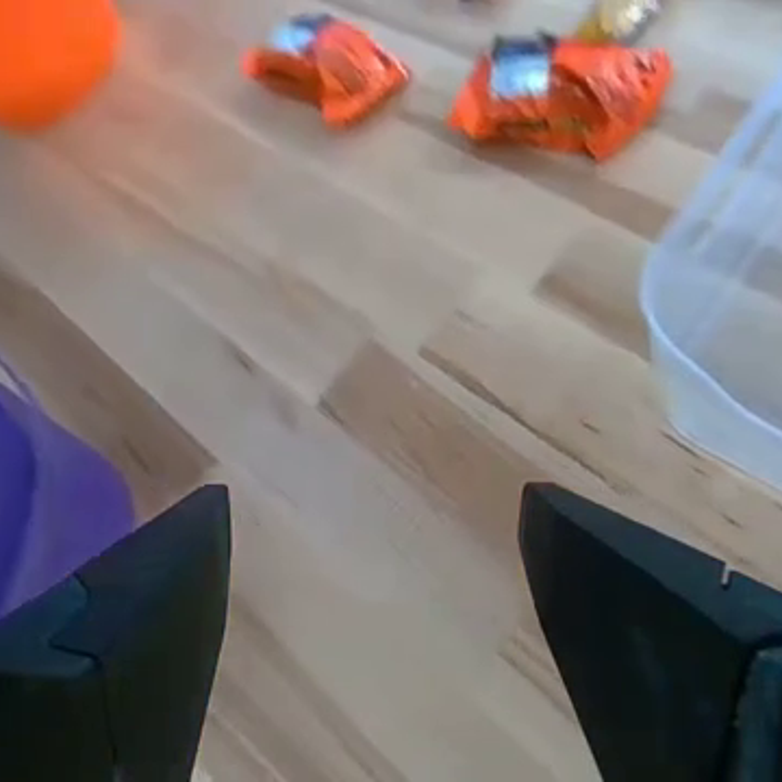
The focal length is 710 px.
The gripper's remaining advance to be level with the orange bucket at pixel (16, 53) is 332 mm.
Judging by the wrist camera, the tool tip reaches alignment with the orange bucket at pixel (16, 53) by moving up.
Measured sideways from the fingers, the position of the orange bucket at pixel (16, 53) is 181 mm to the left.
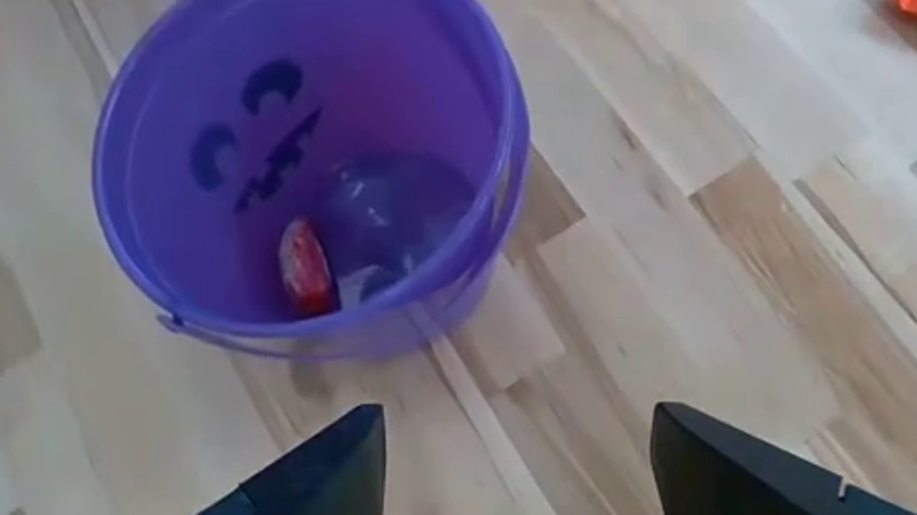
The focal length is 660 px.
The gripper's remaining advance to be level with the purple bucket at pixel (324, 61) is 207 mm.
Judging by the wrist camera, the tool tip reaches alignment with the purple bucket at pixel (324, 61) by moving up.
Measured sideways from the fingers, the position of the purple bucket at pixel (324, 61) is 75 mm to the left.
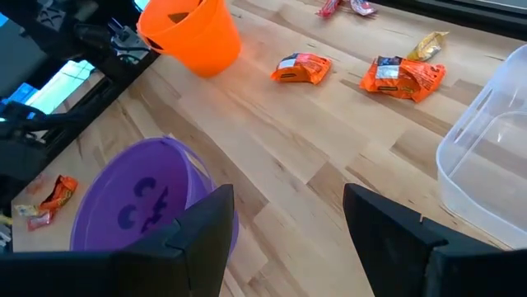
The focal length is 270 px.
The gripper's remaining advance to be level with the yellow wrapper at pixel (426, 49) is 246 mm.
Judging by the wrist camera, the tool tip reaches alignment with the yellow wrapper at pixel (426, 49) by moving up.
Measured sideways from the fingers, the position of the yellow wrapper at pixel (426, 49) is 177 mm to the right.
